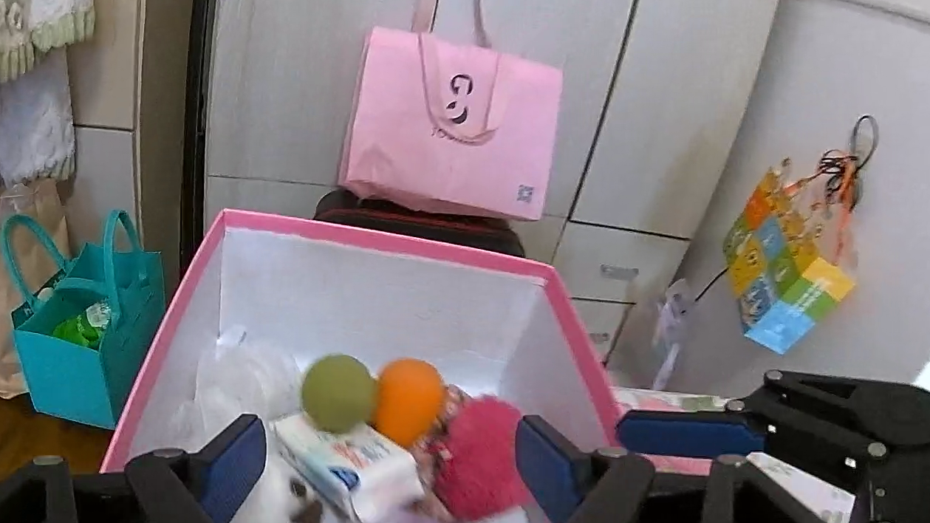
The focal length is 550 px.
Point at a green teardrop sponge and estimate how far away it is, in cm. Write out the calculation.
Position in the image: (339, 392)
Edge pixels: (339, 354), (339, 433)
Size in the image = 433 − 354 = 79 px
Real size ≈ 4.1 cm
Distance = focal length × real size / size in the image = 550 × 4.1 / 79 = 28.5 cm
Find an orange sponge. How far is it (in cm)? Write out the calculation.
Position in the image: (408, 408)
Edge pixels: (377, 383), (437, 417)
Size in the image = √((437 − 377)² + (417 − 383)²) = 69 px
Real size ≈ 3.7 cm
Distance = focal length × real size / size in the image = 550 × 3.7 / 69 = 29.5 cm
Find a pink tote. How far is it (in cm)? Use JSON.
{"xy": [453, 128], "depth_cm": 79.8}
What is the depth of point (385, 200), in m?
0.886
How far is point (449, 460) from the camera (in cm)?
26.5
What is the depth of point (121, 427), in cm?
17.0
